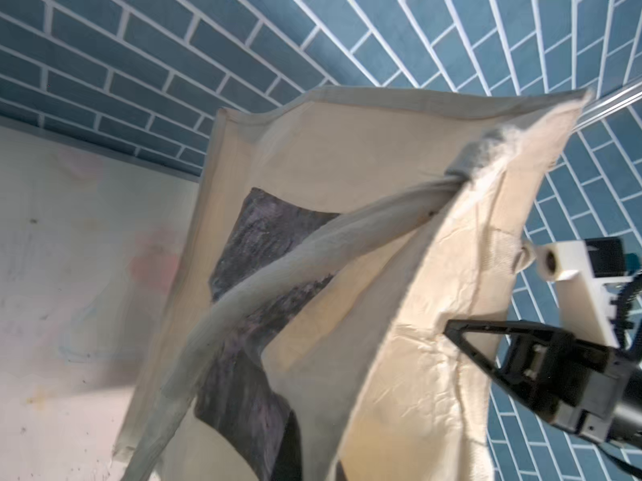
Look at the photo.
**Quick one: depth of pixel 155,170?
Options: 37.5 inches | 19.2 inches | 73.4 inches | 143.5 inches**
19.2 inches

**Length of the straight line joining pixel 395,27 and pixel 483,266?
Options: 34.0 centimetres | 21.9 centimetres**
34.0 centimetres

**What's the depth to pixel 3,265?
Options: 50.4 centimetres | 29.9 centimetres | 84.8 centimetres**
29.9 centimetres

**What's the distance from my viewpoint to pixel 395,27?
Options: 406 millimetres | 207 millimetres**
406 millimetres

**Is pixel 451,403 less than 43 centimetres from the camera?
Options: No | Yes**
Yes

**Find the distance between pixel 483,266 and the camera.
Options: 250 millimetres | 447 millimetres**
250 millimetres

